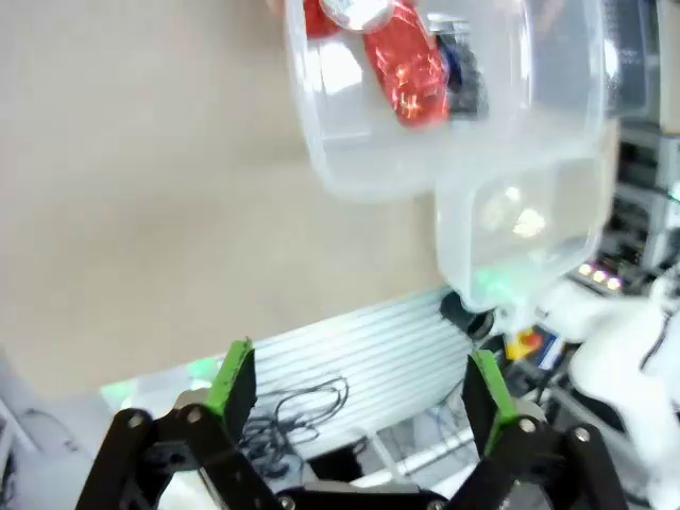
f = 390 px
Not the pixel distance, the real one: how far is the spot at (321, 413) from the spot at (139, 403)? About 406 mm.
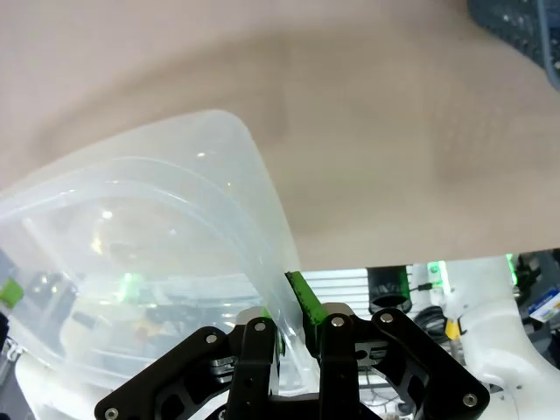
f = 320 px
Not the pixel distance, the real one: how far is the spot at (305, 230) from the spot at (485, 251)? About 239 mm.
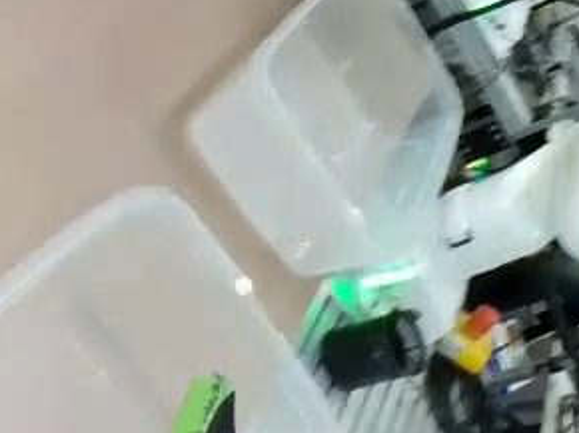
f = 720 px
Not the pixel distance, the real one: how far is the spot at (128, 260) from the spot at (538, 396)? About 901 mm.
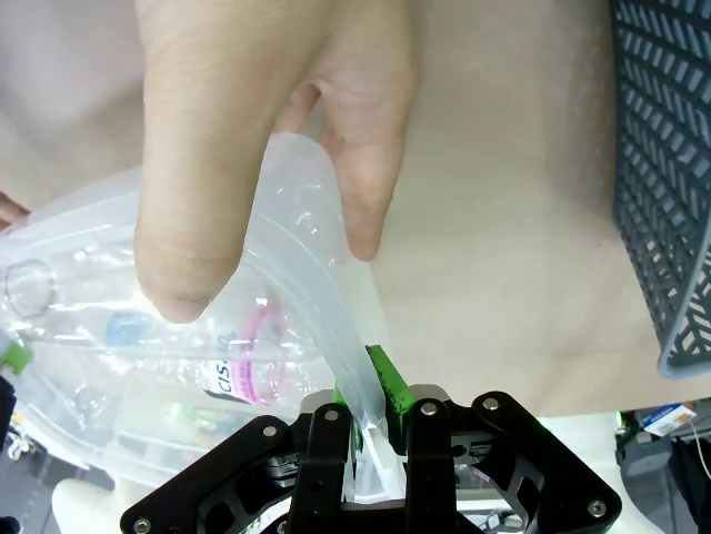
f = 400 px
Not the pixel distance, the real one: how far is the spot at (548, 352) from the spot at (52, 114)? About 497 mm.
